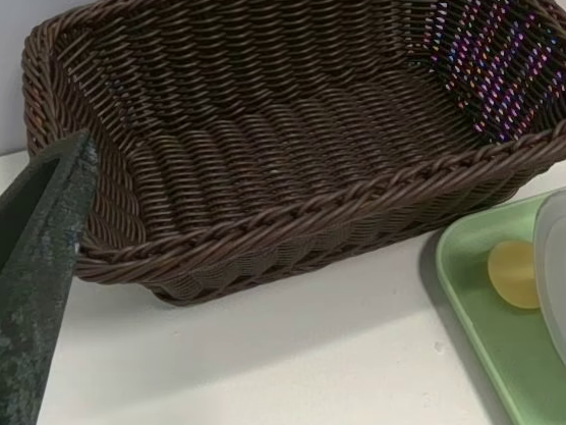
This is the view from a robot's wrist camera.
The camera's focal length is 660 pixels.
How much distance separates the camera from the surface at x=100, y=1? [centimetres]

It's roughly 39.6 cm from the lens.

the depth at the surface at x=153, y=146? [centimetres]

Somewhere near 44.8 cm.

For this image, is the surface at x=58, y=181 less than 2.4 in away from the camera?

Nope

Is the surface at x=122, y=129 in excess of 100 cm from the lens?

Nope

